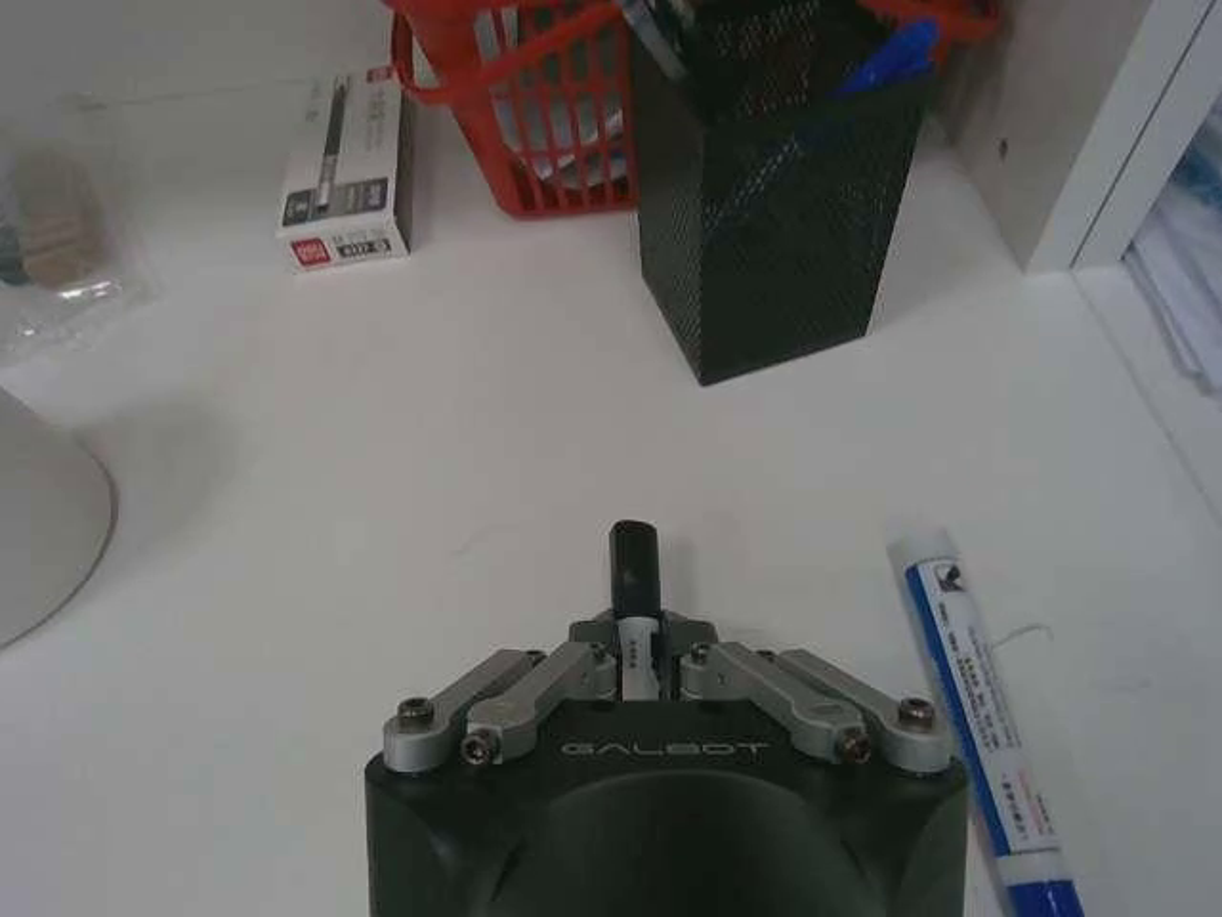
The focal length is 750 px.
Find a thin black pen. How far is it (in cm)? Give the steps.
Position in the image: (631, 558)
Edge pixels: (611, 610), (659, 610)
Size in the image = 659 - 611 = 48 px
Actual size ≈ 1.3 cm
Depth = focal length · actual size / size in the image = 750 · 1.3 / 48 = 20.3 cm
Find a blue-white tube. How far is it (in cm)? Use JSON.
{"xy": [978, 717], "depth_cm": 20.3}
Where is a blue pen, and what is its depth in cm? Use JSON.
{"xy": [892, 54], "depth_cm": 21.2}
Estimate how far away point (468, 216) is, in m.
0.37
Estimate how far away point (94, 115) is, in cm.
45.9
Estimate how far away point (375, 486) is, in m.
0.28
